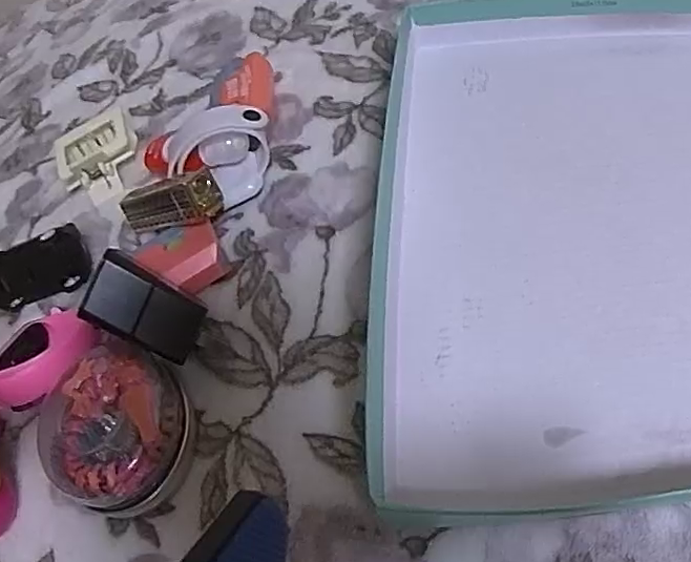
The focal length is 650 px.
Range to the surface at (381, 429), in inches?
8.3
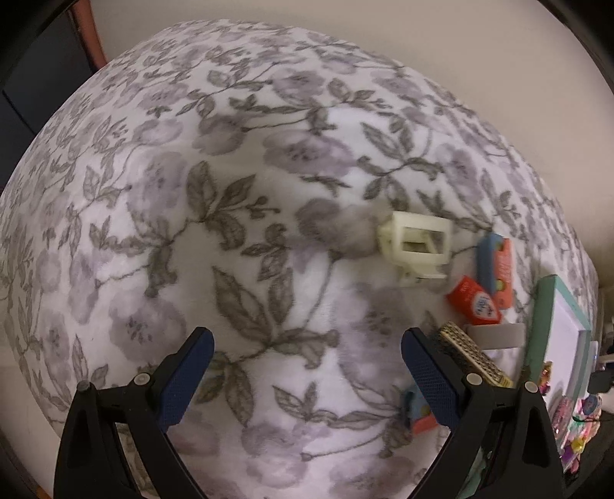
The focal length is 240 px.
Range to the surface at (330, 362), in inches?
5.7
